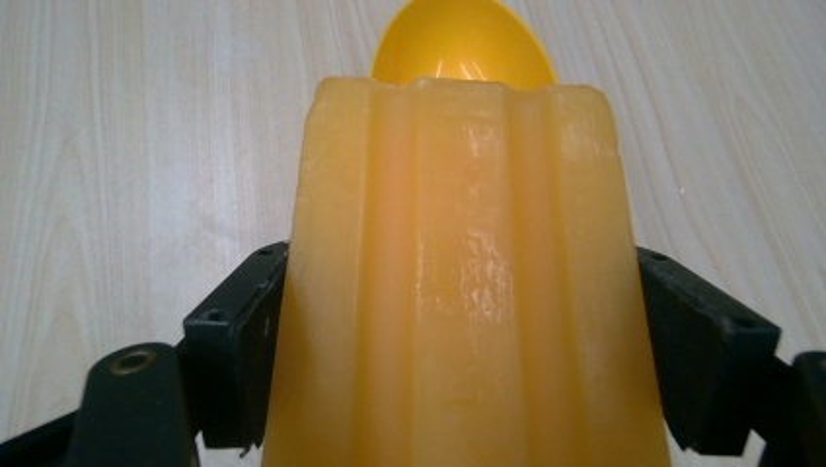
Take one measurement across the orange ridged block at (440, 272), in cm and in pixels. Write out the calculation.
True size ≈ 6.6 cm
Opposite edges: (289, 272), (636, 272)
Apparent size = 636 - 289 = 347 px
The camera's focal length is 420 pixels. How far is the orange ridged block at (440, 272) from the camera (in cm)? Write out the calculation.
Distance = focal length * true size / apparent size = 420 * 6.6 / 347 = 8.0 cm
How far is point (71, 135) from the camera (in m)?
0.208
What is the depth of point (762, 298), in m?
0.204
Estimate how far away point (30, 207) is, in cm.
19.7
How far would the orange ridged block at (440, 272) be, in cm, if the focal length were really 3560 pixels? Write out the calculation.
Distance = focal length * true size / apparent size = 3560 * 6.6 / 347 = 67.7 cm
